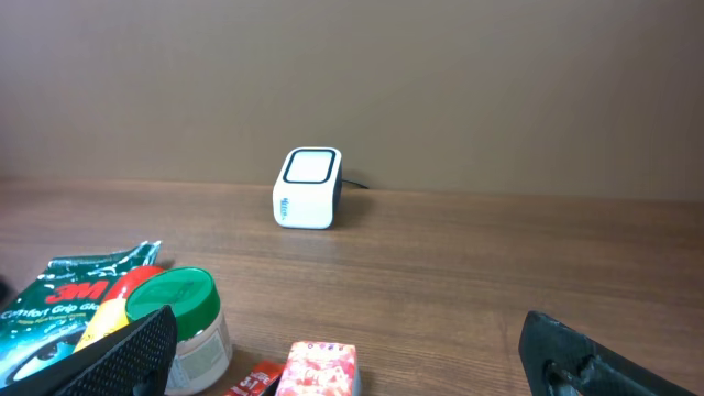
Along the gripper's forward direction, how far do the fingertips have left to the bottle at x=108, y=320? 14.6 cm
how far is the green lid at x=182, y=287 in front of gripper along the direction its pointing 15.1 cm
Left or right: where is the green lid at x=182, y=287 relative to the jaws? Left
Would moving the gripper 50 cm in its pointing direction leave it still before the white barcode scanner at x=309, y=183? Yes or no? No
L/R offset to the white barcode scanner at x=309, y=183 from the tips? 6.0 cm to the left
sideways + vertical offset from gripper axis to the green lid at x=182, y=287 13.2 cm to the left; 10.9 cm down
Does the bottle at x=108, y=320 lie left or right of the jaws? Left
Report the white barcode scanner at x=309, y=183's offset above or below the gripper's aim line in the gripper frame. 12.6 cm down
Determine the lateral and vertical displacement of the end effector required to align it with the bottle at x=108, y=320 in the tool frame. 19.6 cm to the left; 13.9 cm down
